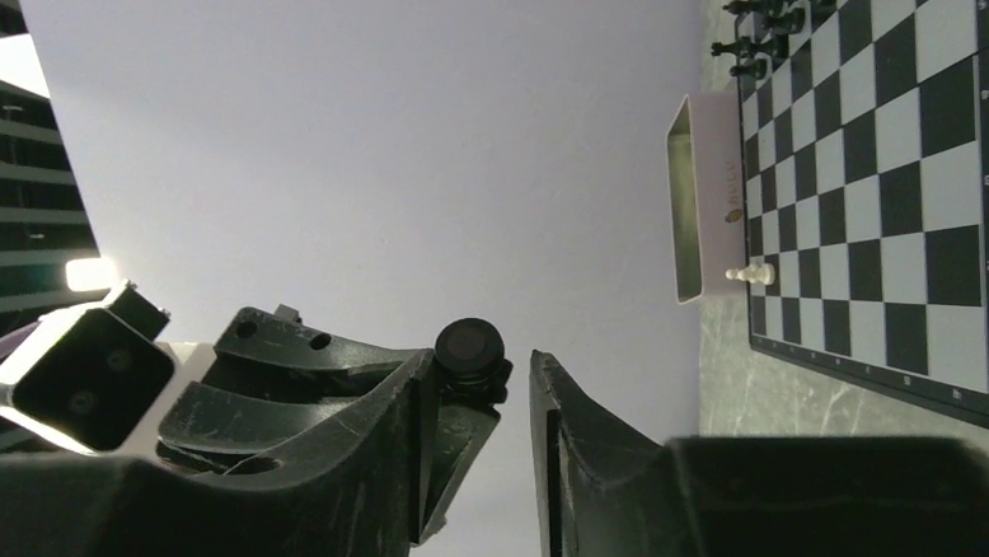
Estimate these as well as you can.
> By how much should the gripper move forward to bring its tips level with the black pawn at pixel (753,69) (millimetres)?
309
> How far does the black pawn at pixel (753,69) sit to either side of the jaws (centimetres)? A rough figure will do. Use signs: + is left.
-19
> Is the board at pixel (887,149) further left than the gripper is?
No
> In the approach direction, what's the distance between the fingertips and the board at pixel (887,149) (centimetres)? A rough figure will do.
14
